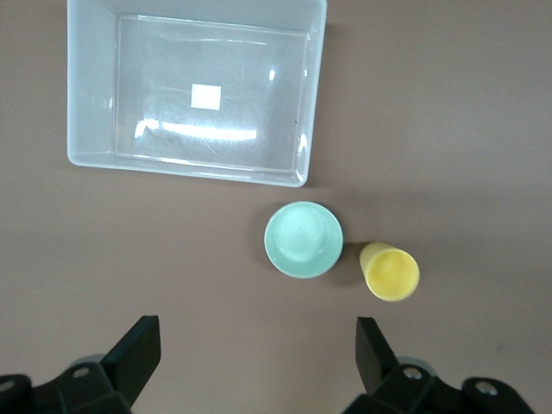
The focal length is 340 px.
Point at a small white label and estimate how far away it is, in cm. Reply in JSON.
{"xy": [205, 95], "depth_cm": 52.1}
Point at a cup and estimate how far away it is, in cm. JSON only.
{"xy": [390, 269], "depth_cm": 52.1}
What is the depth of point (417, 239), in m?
0.55
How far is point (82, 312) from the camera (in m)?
0.58
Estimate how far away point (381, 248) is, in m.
0.50
